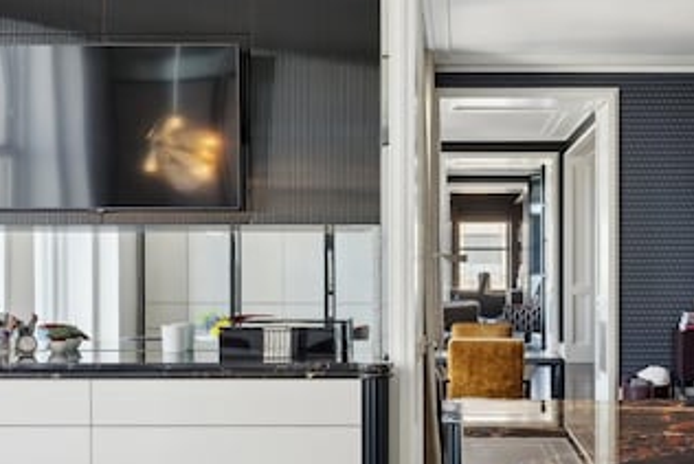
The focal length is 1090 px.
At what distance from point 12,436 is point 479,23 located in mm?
3989

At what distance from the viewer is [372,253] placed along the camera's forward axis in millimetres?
3882

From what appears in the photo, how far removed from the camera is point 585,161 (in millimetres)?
11529

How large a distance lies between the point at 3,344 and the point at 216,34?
1295mm

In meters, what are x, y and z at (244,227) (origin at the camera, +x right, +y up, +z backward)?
(-0.35, 0.01, -3.84)

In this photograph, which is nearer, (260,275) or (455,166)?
(260,275)

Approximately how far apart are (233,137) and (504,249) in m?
14.4

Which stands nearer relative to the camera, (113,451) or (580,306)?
(113,451)

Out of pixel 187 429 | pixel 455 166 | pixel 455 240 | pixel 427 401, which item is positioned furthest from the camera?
pixel 455 240

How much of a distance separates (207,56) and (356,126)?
55cm

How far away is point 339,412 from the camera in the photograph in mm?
3412

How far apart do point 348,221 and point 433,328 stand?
267 centimetres

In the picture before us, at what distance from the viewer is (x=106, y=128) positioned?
381 centimetres

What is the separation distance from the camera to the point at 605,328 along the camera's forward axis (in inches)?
304

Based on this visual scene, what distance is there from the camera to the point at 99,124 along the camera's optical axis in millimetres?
3807

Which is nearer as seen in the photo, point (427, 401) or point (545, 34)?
point (427, 401)

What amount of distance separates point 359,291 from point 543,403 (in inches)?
66.5

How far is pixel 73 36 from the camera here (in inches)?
151

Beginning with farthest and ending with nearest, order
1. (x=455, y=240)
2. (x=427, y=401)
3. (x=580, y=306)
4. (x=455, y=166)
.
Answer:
(x=455, y=240) > (x=455, y=166) > (x=580, y=306) > (x=427, y=401)

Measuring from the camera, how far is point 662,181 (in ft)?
24.4

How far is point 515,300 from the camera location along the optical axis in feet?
55.5

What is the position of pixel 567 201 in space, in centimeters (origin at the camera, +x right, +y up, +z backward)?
(235, 33, -1146)

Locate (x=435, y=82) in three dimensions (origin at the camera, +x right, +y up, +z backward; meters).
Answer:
(0.62, 1.03, -7.51)
